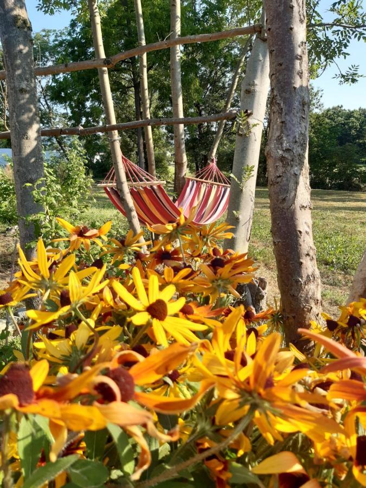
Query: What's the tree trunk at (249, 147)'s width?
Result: 0.18 metres
